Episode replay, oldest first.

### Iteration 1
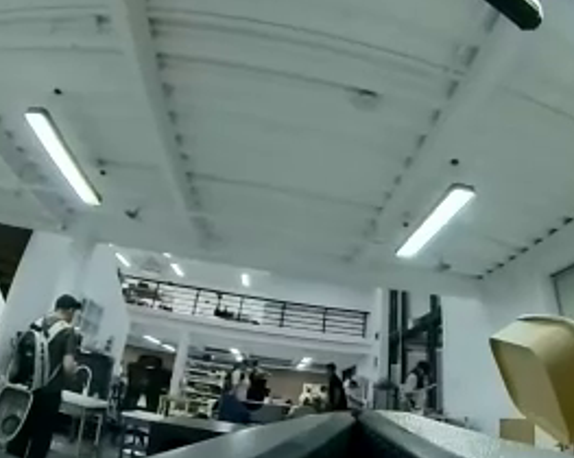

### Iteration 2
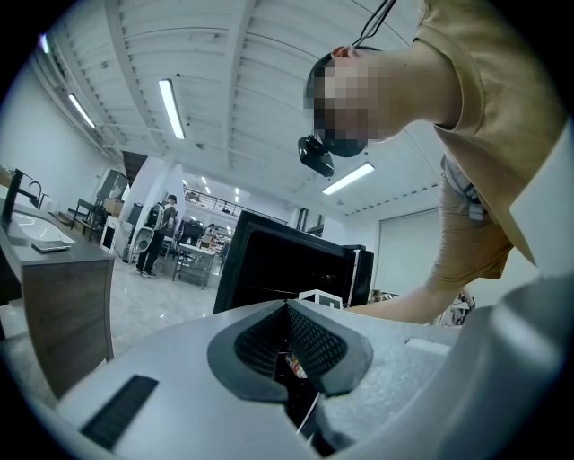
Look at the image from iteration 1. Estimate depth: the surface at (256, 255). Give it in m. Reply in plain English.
Along the camera's viewing axis, the surface at (256, 255) is 4.18 m out.
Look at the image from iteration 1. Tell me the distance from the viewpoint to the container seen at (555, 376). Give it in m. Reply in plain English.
The distance between the lens and the container seen at (555, 376) is 0.20 m.
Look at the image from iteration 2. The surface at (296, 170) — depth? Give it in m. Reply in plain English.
The surface at (296, 170) sits 2.84 m from the camera.
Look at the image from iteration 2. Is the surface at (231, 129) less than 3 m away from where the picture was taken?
Yes.
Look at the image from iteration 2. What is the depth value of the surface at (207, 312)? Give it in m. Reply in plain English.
In camera coordinates, the surface at (207, 312) has a depth of 1.66 m.
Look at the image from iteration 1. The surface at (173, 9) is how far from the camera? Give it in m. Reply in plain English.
The depth of the surface at (173, 9) is 1.69 m.
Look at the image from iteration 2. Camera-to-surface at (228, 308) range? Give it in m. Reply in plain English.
The distance from the camera to the surface at (228, 308) is 0.25 m.
